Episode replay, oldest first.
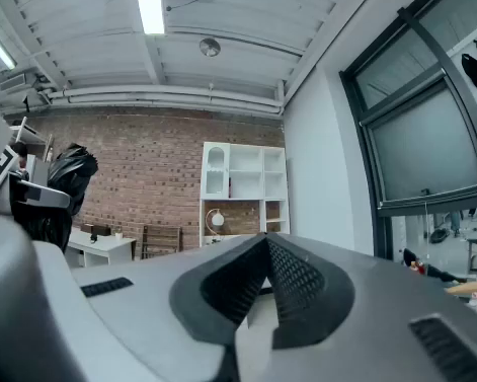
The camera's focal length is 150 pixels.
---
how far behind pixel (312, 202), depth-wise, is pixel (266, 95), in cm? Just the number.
39
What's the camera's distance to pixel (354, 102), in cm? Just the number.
96
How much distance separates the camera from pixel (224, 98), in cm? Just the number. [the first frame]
168
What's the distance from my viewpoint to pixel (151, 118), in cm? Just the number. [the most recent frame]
186
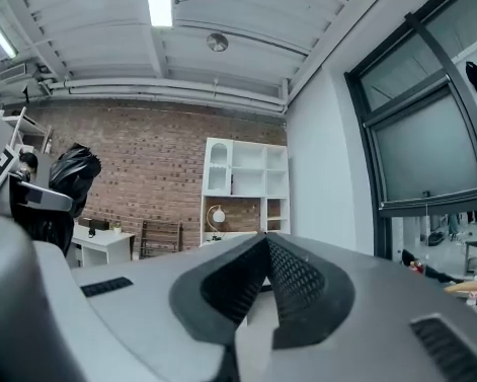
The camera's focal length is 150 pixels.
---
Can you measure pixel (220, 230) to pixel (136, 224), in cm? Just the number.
99
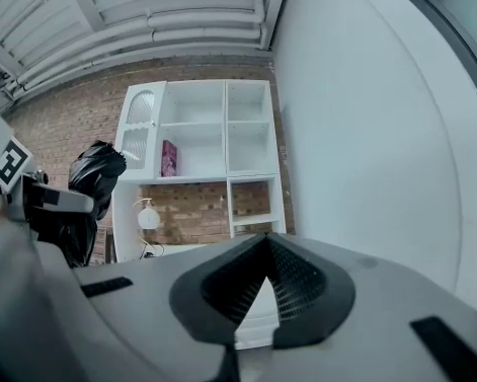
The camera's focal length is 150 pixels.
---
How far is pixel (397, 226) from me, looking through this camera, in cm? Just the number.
26
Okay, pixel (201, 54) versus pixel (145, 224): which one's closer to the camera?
pixel (145, 224)
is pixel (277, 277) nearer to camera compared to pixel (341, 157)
Yes
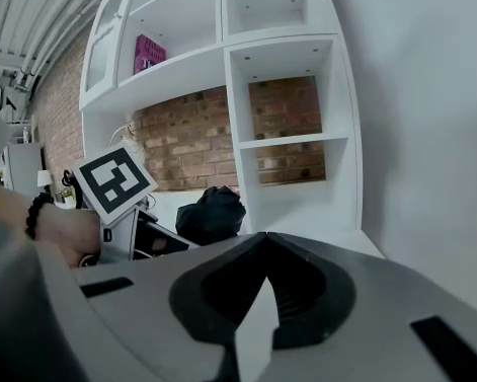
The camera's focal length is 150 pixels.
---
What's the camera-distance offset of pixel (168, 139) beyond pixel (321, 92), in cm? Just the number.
35
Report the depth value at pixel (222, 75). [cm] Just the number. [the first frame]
162
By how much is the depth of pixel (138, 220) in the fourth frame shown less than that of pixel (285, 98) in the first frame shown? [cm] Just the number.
158
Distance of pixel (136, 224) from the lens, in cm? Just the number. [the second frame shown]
173
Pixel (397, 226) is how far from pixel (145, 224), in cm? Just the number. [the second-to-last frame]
112
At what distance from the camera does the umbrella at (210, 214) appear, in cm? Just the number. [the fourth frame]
22
